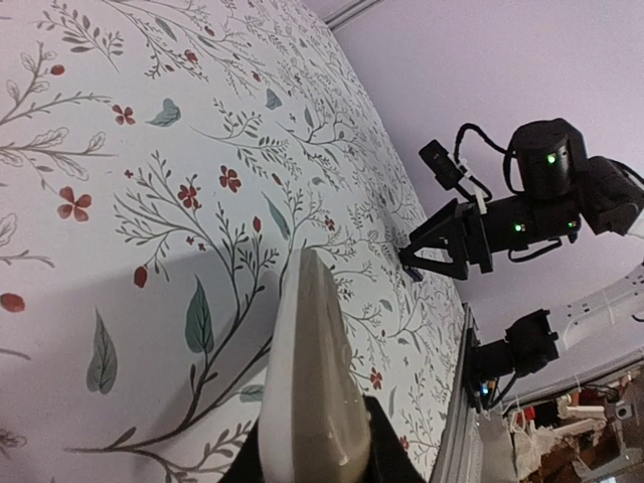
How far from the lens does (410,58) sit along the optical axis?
68.0 centimetres

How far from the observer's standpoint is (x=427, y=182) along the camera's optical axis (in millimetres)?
702

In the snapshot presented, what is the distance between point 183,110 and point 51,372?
0.15 meters

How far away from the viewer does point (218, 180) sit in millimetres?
174

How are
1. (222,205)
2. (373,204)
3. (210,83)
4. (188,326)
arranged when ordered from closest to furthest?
(188,326)
(222,205)
(210,83)
(373,204)

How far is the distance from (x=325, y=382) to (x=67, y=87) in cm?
14.8

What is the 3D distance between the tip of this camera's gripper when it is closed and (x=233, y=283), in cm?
8.0

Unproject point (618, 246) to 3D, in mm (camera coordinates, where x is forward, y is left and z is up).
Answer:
(557, -658, -19)

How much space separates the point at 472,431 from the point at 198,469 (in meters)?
0.42

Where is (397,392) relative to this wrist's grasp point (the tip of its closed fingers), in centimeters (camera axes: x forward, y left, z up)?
(16.0, -6.3, -7.4)

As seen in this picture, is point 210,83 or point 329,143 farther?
point 329,143

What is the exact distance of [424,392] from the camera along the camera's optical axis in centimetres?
29.9

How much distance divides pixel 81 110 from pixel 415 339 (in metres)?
0.33

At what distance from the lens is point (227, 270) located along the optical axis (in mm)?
155

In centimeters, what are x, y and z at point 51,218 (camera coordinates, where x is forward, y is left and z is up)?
(9.0, 8.9, 0.6)

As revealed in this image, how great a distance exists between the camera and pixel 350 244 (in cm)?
28.7

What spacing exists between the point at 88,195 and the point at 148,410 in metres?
0.08

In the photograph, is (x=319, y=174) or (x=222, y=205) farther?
(x=319, y=174)

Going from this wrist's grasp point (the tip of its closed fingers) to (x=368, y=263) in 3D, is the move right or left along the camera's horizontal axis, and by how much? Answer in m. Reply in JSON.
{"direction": "right", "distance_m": 0.044}

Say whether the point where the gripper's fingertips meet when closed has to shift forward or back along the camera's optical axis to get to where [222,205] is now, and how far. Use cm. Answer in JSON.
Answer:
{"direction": "forward", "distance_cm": 7.7}

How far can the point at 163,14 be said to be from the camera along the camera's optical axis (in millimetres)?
182

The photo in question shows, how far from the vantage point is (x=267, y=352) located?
15.4 cm

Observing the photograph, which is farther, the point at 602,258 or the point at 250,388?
the point at 602,258

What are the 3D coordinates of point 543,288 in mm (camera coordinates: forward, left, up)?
(644, -497, -113)

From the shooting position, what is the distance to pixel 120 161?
0.405ft

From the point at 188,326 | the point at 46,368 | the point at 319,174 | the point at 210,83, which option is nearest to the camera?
the point at 46,368

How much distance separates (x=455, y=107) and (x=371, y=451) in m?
0.73
